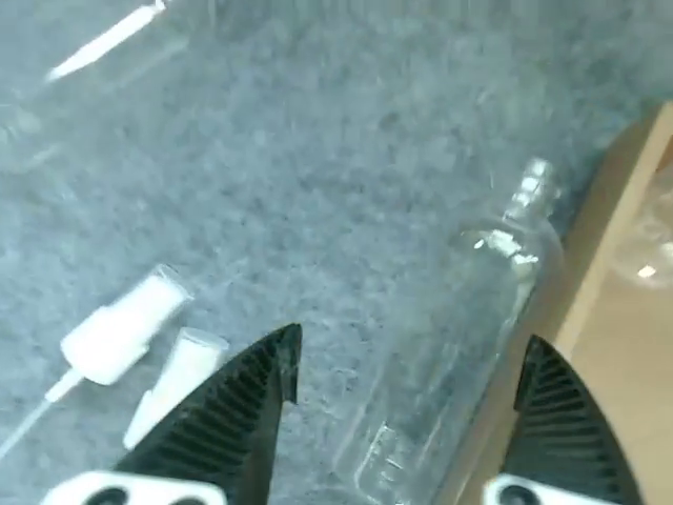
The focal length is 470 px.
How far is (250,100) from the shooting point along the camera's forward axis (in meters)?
0.180

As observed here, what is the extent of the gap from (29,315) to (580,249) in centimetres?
19.5

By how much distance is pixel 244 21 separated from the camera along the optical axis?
18.4 centimetres

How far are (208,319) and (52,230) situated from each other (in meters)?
0.071

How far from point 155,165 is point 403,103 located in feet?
0.317

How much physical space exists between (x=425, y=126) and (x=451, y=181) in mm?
22

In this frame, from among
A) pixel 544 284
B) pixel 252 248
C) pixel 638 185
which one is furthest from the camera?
pixel 252 248

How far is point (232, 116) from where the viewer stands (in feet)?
0.592

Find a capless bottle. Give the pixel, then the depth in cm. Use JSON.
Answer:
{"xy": [463, 327], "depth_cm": 16.6}

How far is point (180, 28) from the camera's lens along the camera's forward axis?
186 mm

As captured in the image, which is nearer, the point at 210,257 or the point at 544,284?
the point at 544,284

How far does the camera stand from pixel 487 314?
165mm

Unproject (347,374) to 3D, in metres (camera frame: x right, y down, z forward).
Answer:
(0.000, 0.043, 0.168)

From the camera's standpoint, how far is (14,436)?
0.177 m

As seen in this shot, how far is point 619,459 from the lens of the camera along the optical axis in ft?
0.269

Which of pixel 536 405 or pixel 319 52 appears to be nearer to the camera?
pixel 536 405

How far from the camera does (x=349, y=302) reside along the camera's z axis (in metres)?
0.170

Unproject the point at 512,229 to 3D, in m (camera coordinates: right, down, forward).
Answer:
(0.058, -0.008, 0.167)
